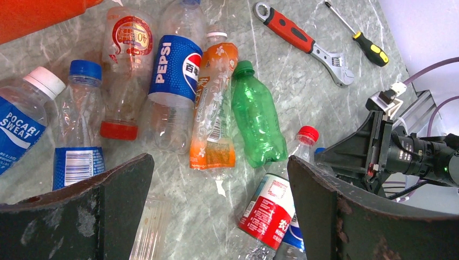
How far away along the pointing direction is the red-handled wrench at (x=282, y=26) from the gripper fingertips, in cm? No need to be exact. 33 centimeters along the approach axis.
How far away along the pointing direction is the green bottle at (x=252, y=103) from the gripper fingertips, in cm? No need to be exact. 16 centimeters along the approach axis.
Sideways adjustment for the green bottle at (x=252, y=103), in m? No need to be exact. Best guess: 0.04 meters to the right.
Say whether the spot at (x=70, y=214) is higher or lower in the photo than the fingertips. In the photo, the spot at (x=70, y=214) appears lower than the fingertips.
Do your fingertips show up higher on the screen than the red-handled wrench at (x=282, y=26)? No.
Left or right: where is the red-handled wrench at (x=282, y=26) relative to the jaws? right
